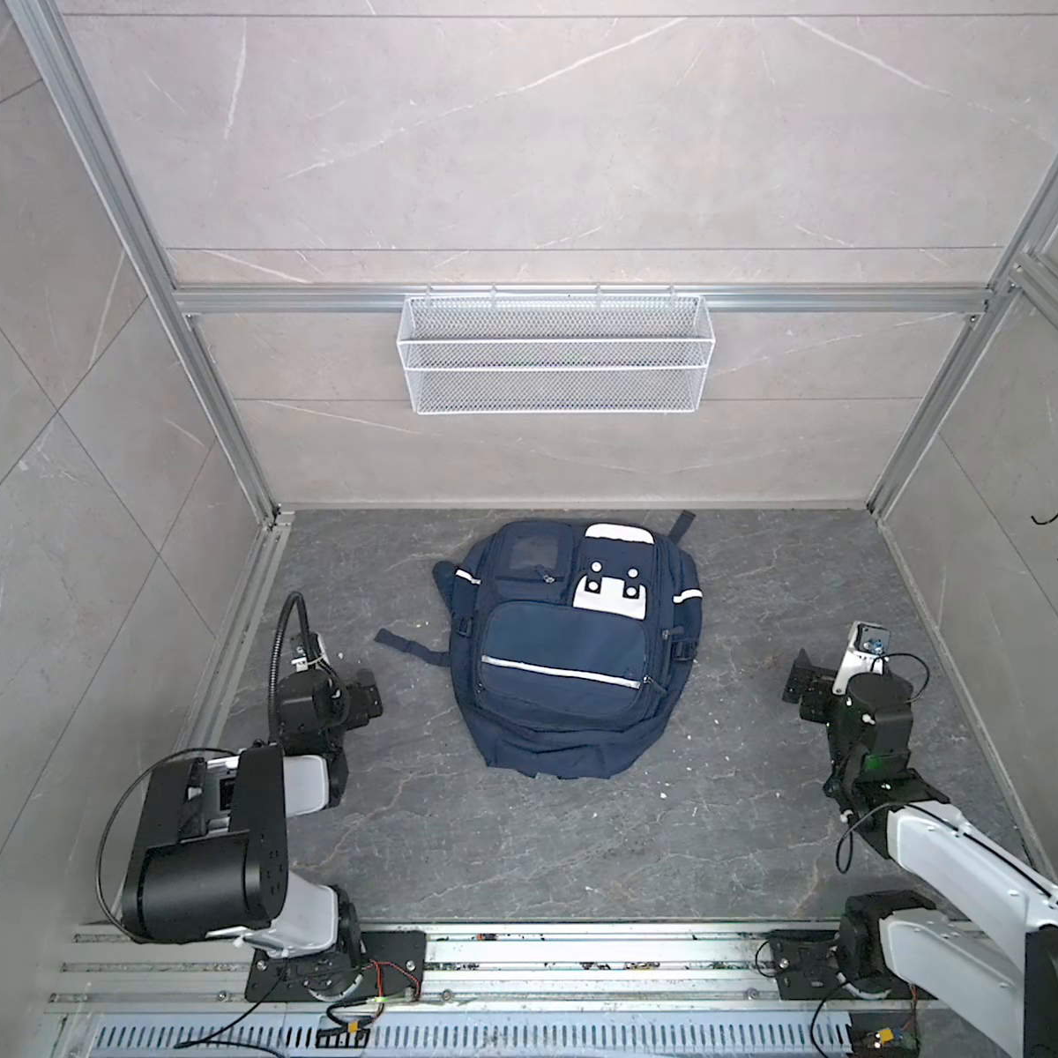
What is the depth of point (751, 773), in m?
0.908
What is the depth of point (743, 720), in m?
0.955
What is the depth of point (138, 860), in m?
0.449
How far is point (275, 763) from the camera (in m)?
0.501
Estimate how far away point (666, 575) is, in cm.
104.1
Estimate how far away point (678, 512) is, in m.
1.229
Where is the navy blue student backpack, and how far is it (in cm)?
(570, 647), 94.0 cm
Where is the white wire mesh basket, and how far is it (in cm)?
(625, 361), 89.7 cm
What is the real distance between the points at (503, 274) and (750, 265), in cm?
35.3
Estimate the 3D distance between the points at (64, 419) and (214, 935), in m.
0.606
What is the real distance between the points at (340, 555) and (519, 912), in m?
0.667
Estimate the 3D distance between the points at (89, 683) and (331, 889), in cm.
41.7
